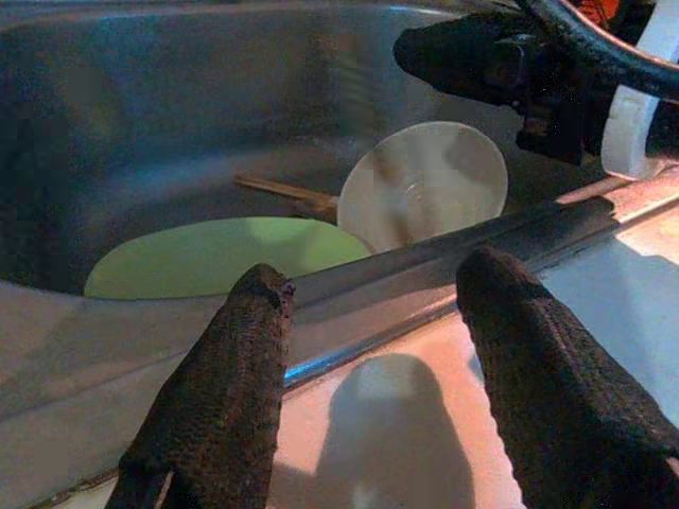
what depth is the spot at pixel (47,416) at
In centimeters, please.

9.5 cm.

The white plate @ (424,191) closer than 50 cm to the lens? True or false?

True.

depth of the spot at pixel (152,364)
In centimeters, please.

10.5 cm.

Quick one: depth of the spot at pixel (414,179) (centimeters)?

41.9 cm.

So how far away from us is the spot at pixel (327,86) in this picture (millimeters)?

477 mm.

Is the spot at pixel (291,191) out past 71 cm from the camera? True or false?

False.

